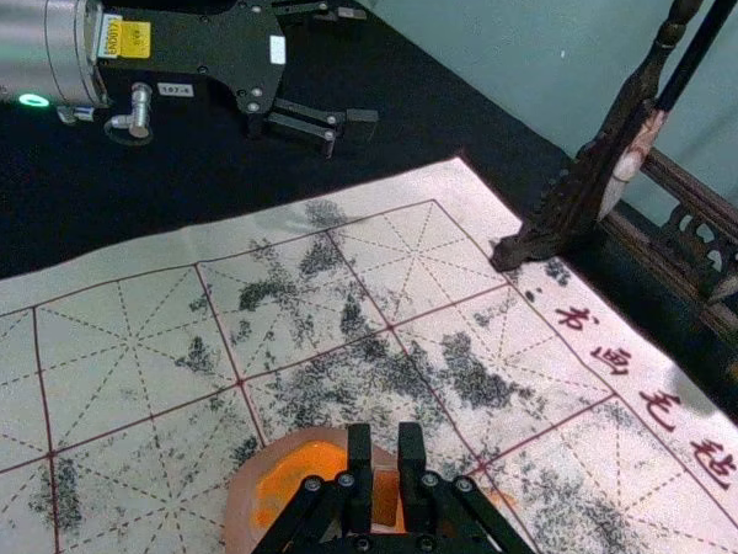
Would you say point (439, 401) is behind point (321, 219), depth-wise, from the camera's view? Write 1 for yes and 0 for no. Answer: 0
how far is point (396, 5) from point (7, 95) in real life
Measure in mm. Answer: 513 mm
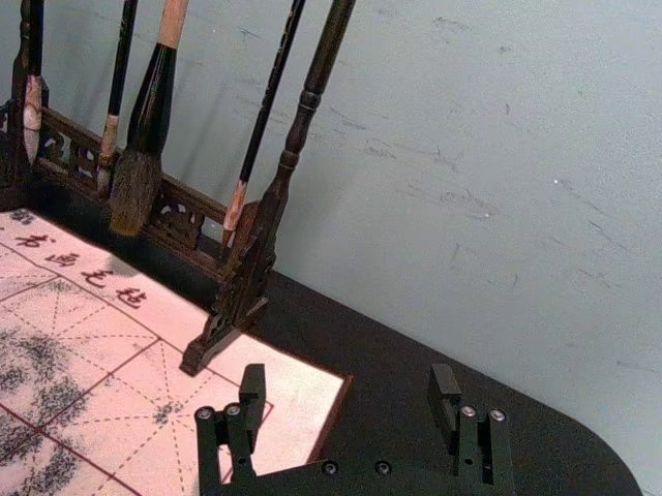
how far is point (302, 379) from point (108, 63) in real life
Measure in mm. Answer: 396 mm
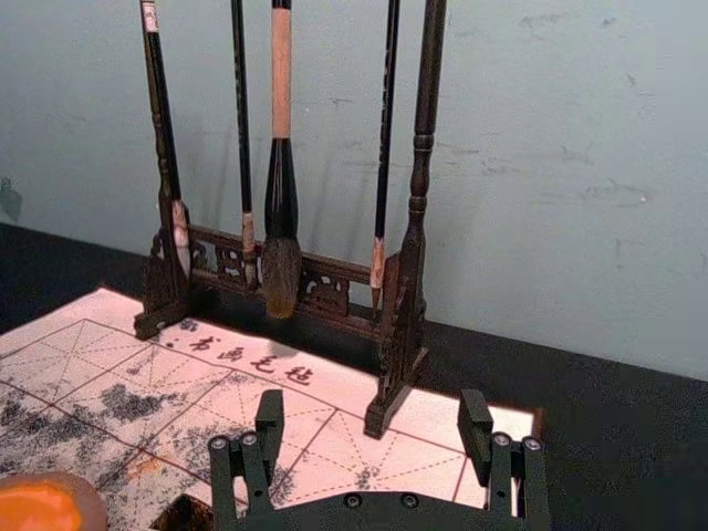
how far is point (496, 179) from point (435, 495) in real life
Measure in mm. Answer: 271 mm
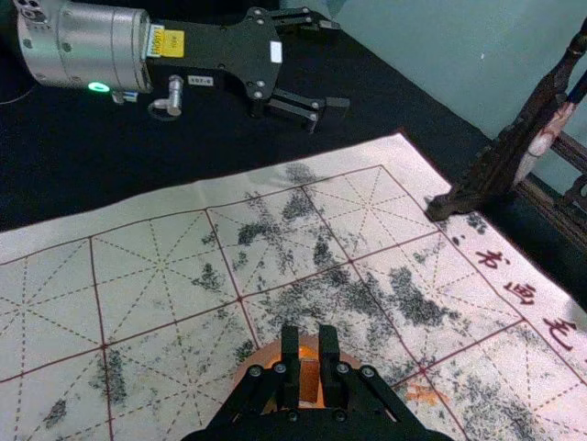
how far is point (511, 62) from point (233, 410) in real life
Measure in mm. Answer: 453 mm
